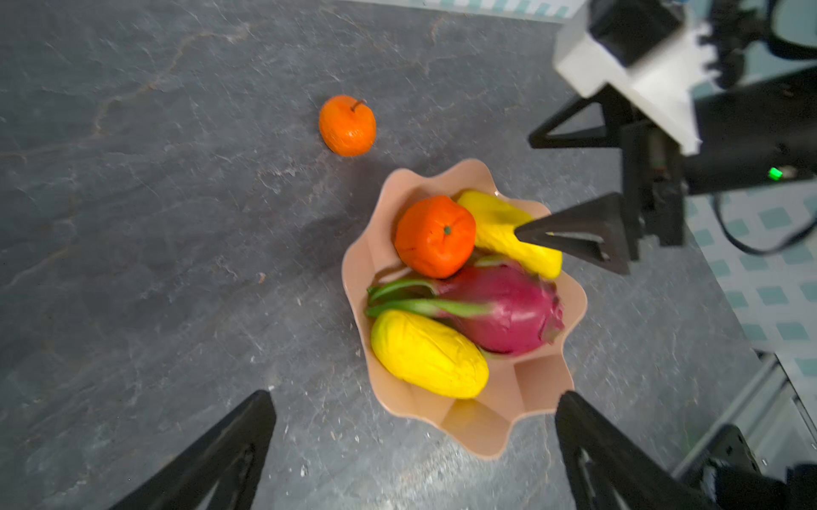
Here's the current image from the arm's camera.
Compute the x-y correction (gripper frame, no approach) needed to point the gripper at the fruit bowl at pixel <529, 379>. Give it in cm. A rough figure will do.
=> Right by 12 cm, down by 15 cm
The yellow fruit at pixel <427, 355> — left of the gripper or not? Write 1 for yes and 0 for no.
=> 0
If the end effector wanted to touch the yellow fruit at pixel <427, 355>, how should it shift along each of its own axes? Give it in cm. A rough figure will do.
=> Right by 1 cm, down by 8 cm, forward by 10 cm
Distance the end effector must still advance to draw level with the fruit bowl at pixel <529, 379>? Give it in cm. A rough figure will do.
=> Approximately 14 cm
